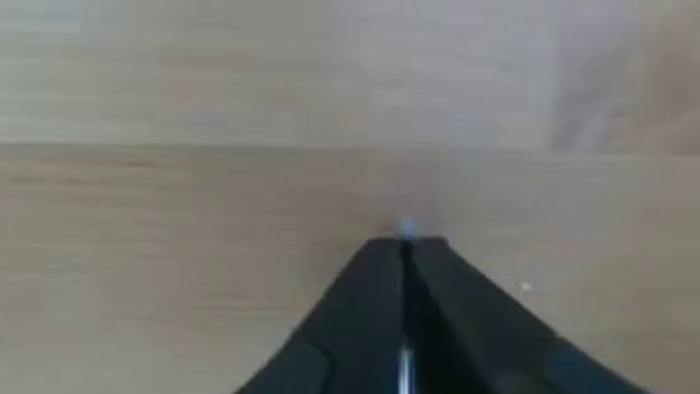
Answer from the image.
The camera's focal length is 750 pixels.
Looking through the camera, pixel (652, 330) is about 4.0 inches away.
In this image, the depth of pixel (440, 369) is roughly 3.2 inches.
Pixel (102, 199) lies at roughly 3.4 inches from the camera.
